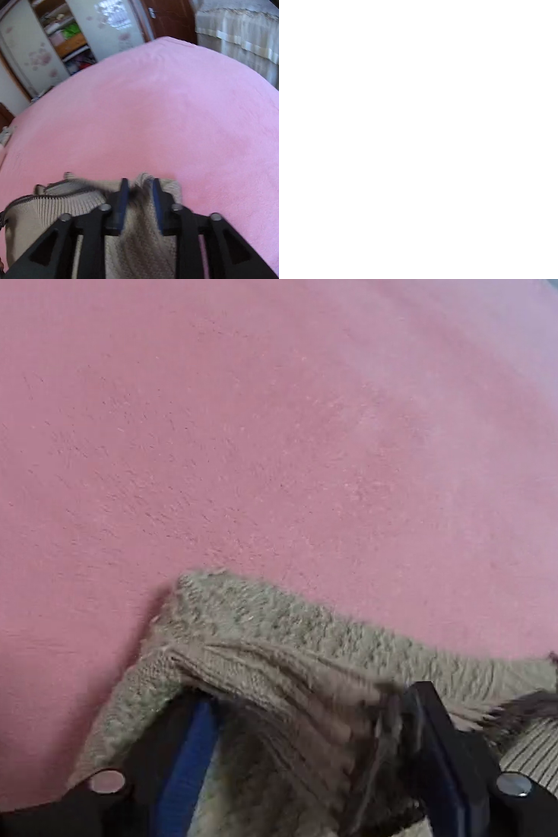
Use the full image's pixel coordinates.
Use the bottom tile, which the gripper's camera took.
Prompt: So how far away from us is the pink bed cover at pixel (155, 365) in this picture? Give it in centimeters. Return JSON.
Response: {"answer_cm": 16.4}

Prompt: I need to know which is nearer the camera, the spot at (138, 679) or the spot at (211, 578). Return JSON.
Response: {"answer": "spot at (138, 679)"}

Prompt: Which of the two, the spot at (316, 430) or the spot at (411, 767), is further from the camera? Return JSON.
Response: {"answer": "spot at (316, 430)"}

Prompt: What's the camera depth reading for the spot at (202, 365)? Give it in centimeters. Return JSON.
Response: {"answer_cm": 17.5}

